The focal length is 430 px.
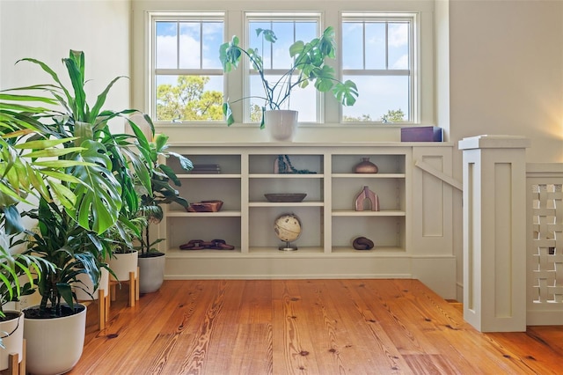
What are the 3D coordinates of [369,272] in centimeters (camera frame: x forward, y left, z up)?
(346, -71, -69)

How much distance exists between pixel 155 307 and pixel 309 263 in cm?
129

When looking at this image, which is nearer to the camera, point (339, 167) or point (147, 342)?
point (147, 342)

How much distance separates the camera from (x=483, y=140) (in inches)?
84.7

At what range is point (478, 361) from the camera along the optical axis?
6.11ft

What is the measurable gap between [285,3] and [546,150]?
8.56ft

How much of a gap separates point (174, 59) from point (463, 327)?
3212mm

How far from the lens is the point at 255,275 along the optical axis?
3430mm

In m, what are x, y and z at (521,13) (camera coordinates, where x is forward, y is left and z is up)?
(3.59, -2.02, 1.46)

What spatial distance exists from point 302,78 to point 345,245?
5.06 feet

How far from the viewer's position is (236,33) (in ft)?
12.6

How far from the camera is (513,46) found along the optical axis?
3.59m

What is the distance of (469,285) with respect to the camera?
7.52ft

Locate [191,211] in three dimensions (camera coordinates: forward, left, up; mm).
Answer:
(3484, 737, -198)

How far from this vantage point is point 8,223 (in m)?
1.36

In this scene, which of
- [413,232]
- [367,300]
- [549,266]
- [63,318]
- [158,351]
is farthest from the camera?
[413,232]

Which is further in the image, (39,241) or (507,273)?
(507,273)

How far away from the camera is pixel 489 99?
141 inches

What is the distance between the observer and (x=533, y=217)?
2342 millimetres

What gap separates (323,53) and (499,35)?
1.52m

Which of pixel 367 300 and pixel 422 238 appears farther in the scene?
pixel 422 238

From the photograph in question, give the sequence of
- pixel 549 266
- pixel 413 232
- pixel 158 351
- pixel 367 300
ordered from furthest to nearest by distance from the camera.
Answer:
pixel 413 232
pixel 367 300
pixel 549 266
pixel 158 351

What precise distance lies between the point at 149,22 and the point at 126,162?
261cm
